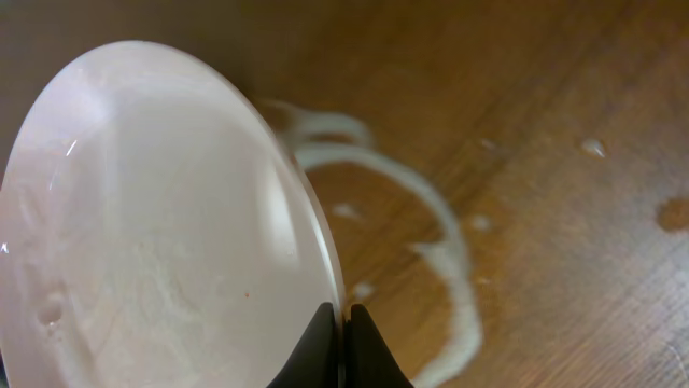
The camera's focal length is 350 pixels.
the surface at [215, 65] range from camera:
0.234 m
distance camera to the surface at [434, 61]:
0.187 m
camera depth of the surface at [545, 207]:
0.169 m
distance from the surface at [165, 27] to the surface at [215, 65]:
0.056 m
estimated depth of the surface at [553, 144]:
0.168 m
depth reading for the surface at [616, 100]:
0.160 m
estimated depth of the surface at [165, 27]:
0.250 m
